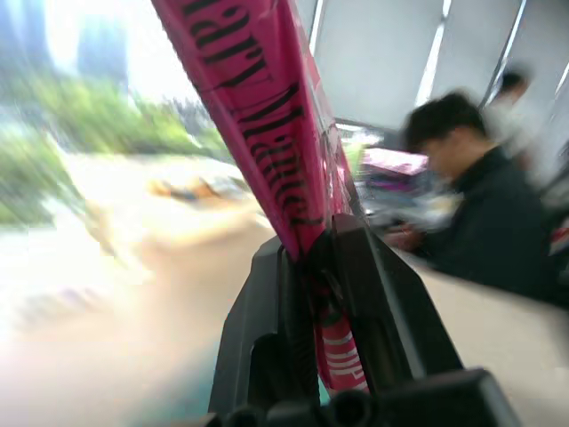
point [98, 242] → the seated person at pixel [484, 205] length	833 mm
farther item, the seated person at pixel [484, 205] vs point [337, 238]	the seated person at pixel [484, 205]
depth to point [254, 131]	60 mm
